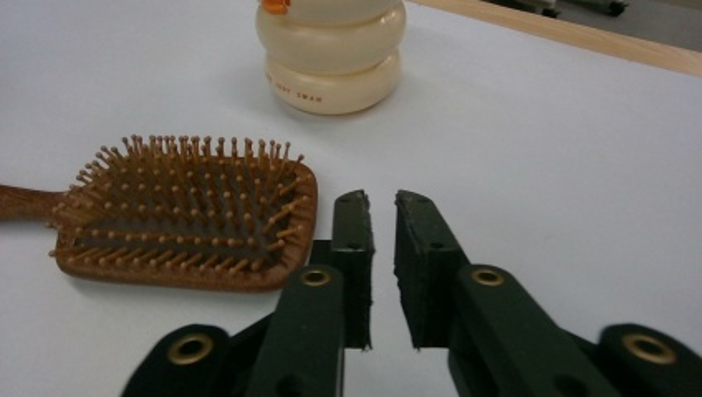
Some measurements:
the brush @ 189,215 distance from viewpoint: 0.190 m
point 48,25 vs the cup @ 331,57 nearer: the cup @ 331,57
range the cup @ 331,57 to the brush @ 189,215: 0.127 m
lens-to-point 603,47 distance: 0.357 m
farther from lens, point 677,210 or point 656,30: point 656,30
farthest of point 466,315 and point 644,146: point 644,146
